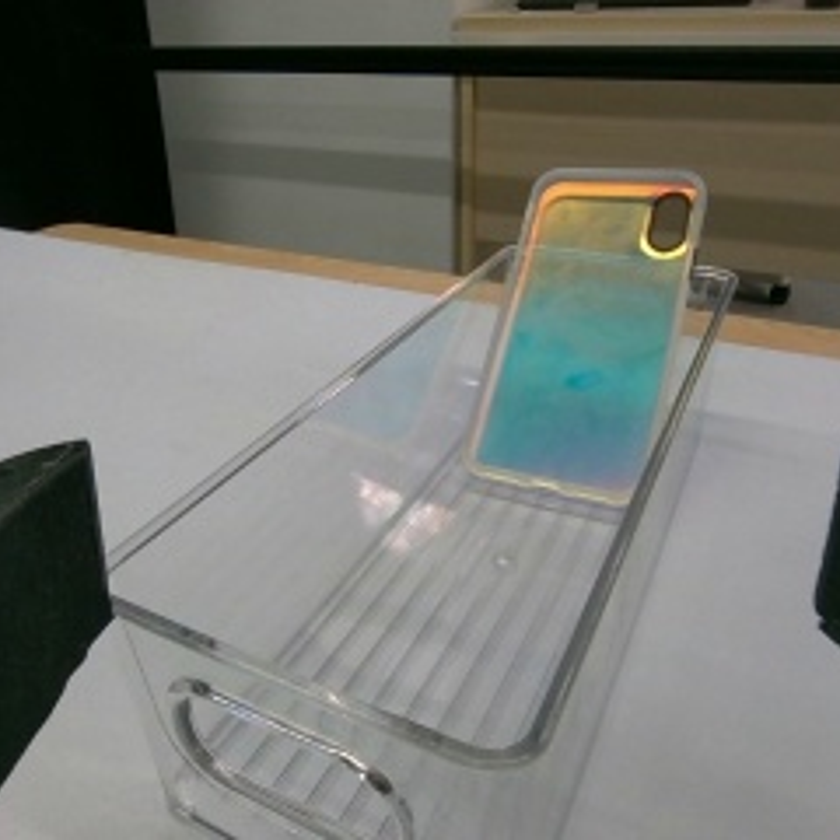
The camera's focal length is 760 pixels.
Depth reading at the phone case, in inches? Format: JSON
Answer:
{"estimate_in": 12}
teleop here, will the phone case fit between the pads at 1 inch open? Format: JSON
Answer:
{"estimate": false}
